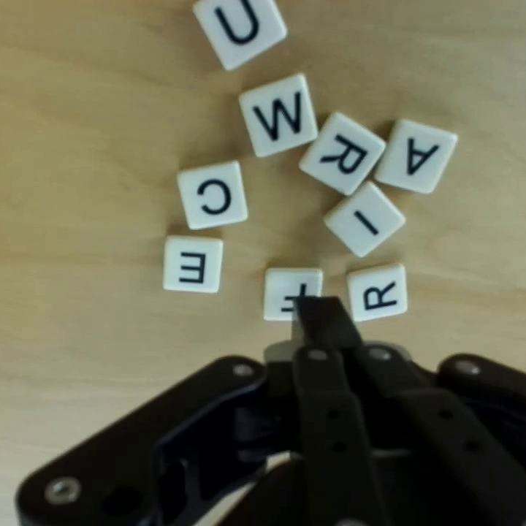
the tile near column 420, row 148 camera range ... 15.5 centimetres
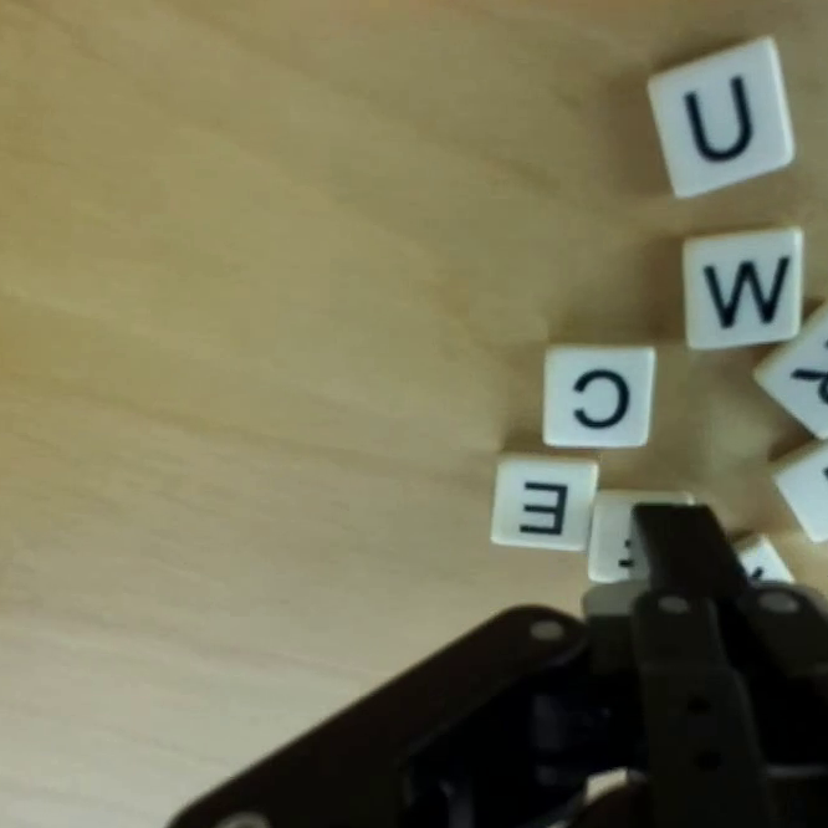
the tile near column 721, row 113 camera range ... 13.5 centimetres
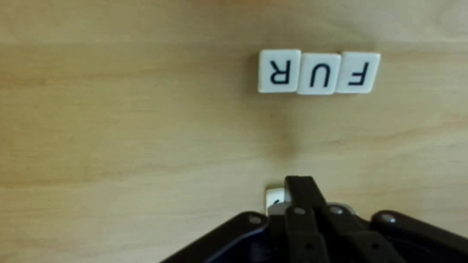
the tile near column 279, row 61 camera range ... 14.3 centimetres
